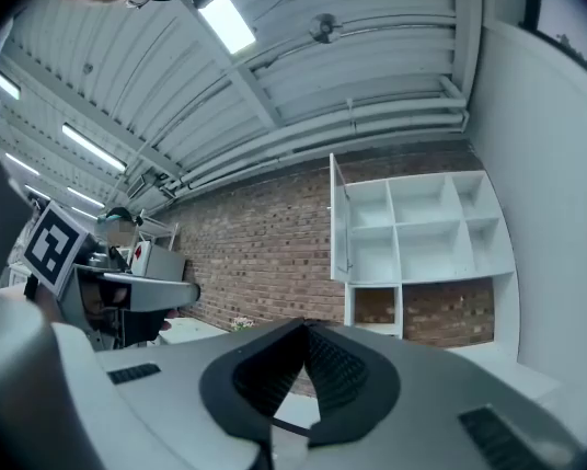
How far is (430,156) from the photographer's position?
1133mm

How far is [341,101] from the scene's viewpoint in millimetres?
1336

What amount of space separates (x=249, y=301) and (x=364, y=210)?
1305mm

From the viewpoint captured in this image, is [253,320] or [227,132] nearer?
[253,320]

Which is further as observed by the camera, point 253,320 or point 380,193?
point 253,320

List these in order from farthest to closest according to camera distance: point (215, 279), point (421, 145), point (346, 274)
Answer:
point (215, 279) > point (421, 145) > point (346, 274)

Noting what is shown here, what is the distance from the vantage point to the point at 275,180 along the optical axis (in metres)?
1.84

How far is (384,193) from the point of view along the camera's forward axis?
3.543 ft

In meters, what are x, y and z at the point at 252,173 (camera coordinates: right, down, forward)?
(-0.536, -0.792, 2.052)

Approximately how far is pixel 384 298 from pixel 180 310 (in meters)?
2.46

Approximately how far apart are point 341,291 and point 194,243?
206.4 centimetres

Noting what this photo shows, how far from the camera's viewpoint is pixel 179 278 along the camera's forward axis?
6.408 feet

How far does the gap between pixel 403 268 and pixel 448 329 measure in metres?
0.54

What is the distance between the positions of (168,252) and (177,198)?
63.90 inches

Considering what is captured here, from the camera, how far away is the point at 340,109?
1.41 m

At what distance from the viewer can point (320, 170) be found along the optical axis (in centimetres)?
161.0

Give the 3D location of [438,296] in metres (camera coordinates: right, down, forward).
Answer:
(0.979, 0.417, 0.847)

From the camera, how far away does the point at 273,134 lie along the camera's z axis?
4.639 feet

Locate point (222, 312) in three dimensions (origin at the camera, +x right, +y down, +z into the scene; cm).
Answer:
(-75.6, 81.8, 159.3)

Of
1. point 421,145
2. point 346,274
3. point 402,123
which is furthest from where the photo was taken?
point 421,145

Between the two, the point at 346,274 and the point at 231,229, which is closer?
the point at 346,274

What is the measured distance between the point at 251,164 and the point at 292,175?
533 millimetres

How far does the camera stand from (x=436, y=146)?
113.2cm
